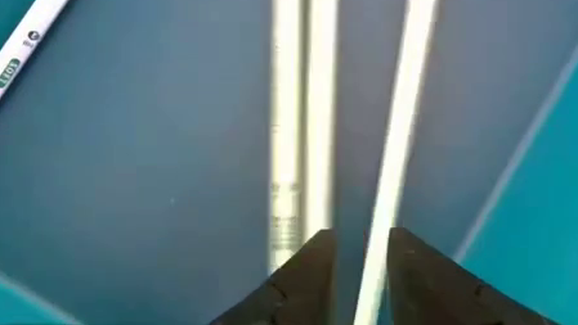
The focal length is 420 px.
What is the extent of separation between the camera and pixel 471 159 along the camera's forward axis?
13.8 centimetres

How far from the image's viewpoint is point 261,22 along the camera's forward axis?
144 millimetres

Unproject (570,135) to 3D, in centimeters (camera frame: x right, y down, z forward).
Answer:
(8.6, -0.8, 12.0)

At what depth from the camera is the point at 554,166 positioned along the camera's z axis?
11.9 centimetres

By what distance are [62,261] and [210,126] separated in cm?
6.6

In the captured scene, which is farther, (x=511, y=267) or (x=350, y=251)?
(x=350, y=251)

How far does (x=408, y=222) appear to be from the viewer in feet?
0.45

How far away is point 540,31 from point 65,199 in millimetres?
172

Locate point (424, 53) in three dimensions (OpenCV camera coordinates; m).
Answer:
(0.047, -0.038, 0.140)

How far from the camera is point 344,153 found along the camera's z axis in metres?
0.14

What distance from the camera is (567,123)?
12.5 cm

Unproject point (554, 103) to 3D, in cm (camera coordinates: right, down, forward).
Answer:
(9.2, -2.1, 13.7)

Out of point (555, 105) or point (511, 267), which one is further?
point (555, 105)

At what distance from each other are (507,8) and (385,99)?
54 millimetres

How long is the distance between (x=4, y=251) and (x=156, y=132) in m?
0.06

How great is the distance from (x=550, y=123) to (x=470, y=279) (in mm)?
88

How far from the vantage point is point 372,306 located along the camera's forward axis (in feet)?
0.45

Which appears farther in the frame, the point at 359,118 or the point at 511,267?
the point at 359,118

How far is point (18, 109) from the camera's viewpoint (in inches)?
5.76

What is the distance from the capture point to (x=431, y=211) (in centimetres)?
13.8

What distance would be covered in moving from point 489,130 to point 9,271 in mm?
168
